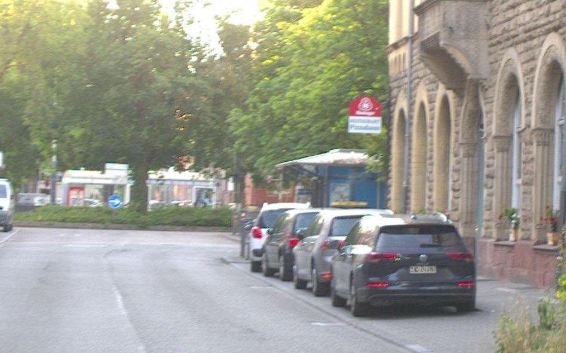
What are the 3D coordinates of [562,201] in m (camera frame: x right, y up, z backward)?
(4.69, -0.42, -34.62)

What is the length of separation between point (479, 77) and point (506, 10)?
9.64 ft

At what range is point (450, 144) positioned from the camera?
45130mm

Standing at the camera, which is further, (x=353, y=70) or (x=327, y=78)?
(x=327, y=78)

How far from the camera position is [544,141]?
116ft

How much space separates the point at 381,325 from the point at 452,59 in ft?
50.1

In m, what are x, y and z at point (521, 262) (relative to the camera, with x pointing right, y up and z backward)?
(4.29, -1.53, -37.09)

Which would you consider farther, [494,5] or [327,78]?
[327,78]

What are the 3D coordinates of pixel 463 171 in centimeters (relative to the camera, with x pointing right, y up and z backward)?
(390, 11, -4452)

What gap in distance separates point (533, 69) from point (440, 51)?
4.89m

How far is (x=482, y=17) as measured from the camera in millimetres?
38878

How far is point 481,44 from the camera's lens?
38.9 m

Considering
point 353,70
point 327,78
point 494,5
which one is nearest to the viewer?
point 494,5

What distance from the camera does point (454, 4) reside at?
130 ft

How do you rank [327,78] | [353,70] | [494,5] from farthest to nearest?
1. [327,78]
2. [353,70]
3. [494,5]

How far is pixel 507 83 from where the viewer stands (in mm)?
38837

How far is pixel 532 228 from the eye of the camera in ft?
121

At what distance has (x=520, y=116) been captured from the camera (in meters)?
38.0

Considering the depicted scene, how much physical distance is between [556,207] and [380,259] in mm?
7008

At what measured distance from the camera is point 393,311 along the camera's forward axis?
2928 cm

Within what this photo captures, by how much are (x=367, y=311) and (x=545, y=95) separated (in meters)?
7.60

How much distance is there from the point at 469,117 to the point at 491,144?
3.21m
